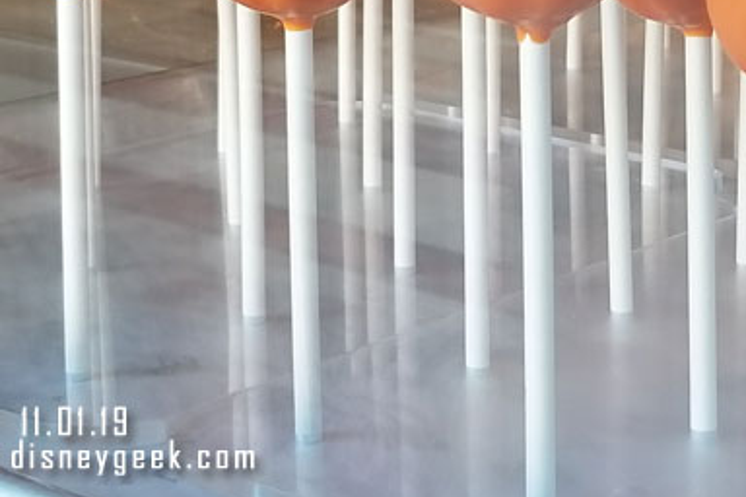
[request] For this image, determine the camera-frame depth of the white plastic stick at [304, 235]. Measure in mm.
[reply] 595 mm
